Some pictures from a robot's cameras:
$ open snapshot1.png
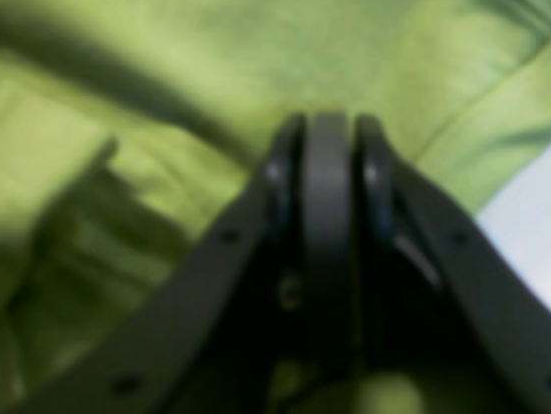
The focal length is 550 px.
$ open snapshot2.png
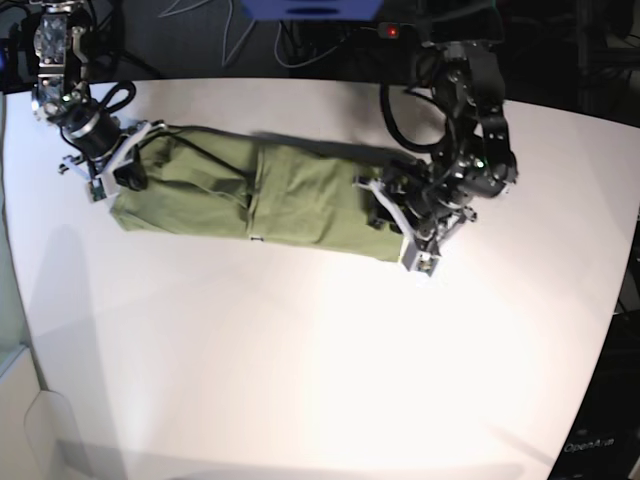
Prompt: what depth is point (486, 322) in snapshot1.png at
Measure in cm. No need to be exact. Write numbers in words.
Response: Six centimetres.

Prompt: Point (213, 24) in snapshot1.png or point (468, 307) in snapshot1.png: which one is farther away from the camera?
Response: Point (213, 24) in snapshot1.png.

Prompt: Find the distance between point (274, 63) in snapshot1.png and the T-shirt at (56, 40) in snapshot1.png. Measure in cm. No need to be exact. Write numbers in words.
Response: Five centimetres.

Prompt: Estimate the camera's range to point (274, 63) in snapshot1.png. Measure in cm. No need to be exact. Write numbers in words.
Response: Thirteen centimetres.

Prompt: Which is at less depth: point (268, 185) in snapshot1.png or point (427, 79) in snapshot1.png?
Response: Point (268, 185) in snapshot1.png.

